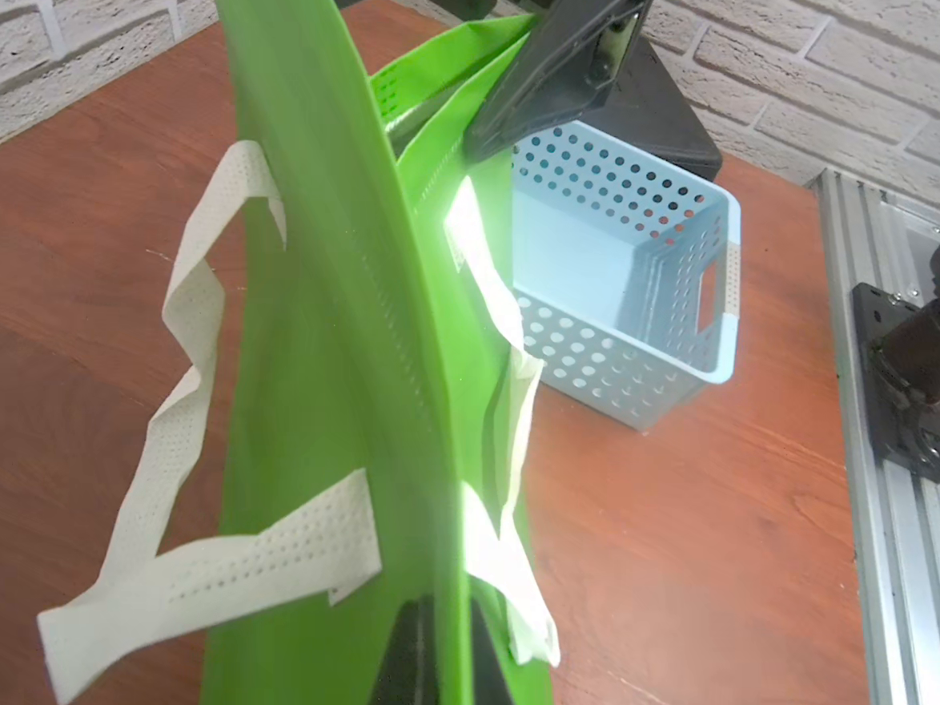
Prompt: How far are the pincers' tips from the bag at [386, 675]?
Options: 2 inches | 1 inch
Response: 1 inch

